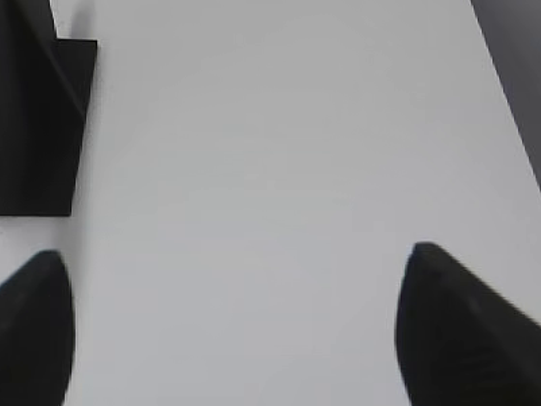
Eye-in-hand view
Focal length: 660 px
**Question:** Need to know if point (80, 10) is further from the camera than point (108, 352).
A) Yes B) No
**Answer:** A)

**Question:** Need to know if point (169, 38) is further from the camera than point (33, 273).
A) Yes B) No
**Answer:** A)

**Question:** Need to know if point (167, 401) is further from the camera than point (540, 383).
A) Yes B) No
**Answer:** A)

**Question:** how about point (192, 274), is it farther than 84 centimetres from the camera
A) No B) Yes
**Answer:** A)

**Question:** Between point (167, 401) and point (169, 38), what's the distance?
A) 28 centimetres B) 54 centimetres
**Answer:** A)

